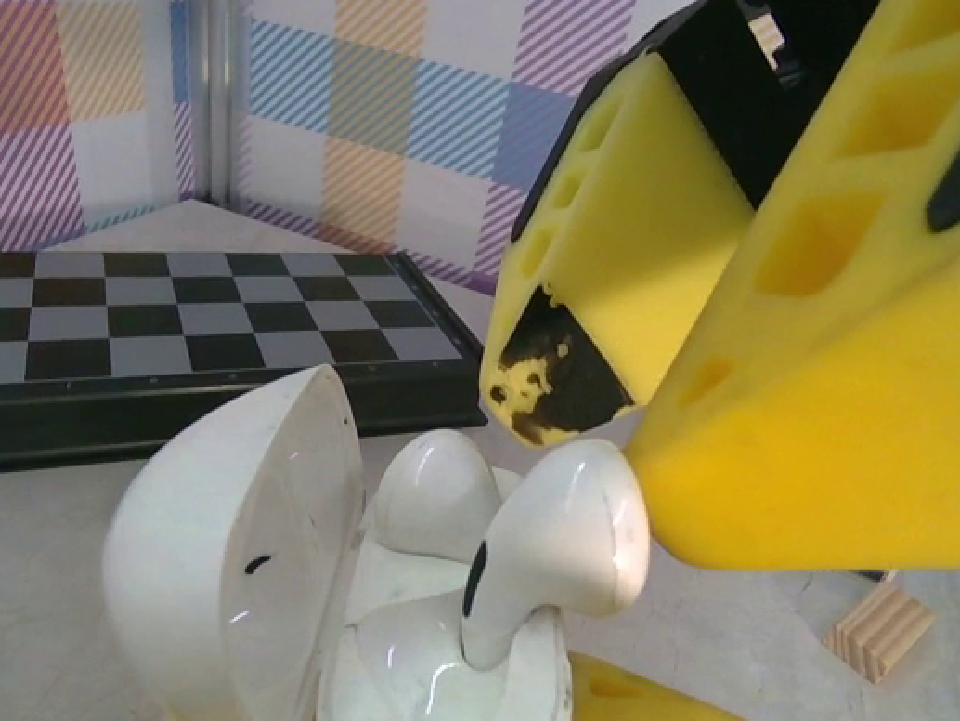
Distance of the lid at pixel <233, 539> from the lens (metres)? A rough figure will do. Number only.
0.05
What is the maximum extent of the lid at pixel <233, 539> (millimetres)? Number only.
33
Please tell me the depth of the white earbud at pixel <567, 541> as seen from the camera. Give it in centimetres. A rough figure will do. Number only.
6
